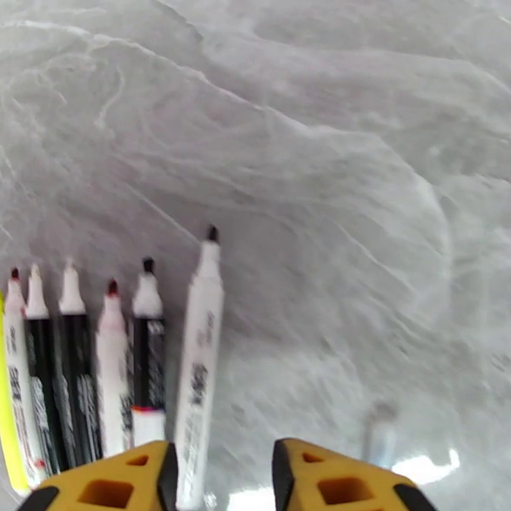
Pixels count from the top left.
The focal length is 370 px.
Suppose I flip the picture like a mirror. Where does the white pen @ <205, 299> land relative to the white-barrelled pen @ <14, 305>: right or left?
left
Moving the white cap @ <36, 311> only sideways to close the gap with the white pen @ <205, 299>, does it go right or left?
right
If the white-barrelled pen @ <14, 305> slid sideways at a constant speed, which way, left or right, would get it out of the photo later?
right
